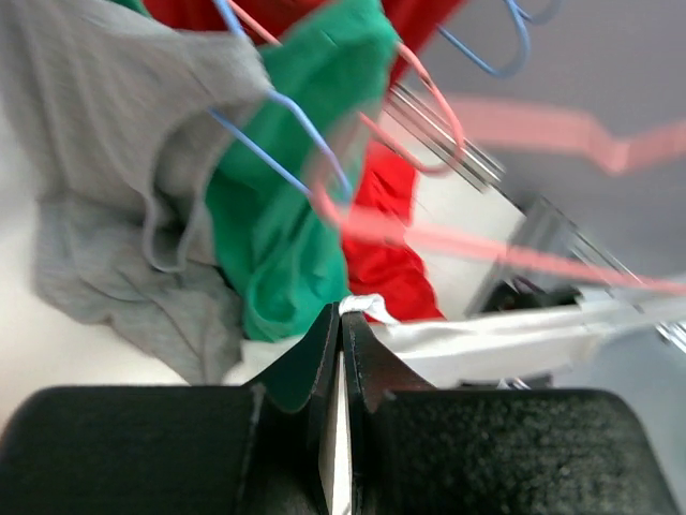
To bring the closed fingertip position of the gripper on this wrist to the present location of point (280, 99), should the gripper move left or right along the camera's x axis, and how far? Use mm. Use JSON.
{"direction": "left", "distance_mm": 26}

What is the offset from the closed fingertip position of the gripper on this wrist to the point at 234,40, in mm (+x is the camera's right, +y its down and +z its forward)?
(-42, -105, 15)

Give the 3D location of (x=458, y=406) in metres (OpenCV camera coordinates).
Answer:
(0.009, 0.011, 0.033)

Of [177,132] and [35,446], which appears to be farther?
[177,132]

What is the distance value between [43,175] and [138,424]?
0.46 m

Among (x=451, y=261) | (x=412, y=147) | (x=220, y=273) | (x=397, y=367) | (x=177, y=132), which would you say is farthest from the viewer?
(x=412, y=147)

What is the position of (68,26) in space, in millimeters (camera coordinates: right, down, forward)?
(-144, -123, 216)

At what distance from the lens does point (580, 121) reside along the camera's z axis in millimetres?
587

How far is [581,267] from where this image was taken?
2.234ft

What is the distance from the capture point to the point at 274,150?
274 mm

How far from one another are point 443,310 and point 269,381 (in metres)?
0.50

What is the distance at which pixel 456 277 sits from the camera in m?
0.59

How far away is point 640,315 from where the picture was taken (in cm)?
44.5

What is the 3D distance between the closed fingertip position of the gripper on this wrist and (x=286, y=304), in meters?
0.24

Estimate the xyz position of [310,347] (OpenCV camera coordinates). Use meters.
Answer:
(-0.008, 0.020, 0.101)

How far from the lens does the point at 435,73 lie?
651 mm

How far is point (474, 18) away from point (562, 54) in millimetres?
125

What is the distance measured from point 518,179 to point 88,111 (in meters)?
0.63

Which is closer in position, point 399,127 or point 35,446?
point 35,446

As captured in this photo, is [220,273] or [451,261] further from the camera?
[451,261]

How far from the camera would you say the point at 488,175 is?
64.8cm

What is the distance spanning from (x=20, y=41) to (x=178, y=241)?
190 mm

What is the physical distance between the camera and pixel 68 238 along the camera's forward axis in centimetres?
40.4

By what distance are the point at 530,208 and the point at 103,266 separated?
628 millimetres

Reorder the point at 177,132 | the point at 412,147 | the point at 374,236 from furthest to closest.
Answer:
the point at 412,147 → the point at 374,236 → the point at 177,132

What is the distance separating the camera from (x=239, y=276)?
0.43m

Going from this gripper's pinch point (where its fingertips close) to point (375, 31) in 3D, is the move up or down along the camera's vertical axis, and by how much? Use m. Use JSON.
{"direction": "up", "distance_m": 0.118}
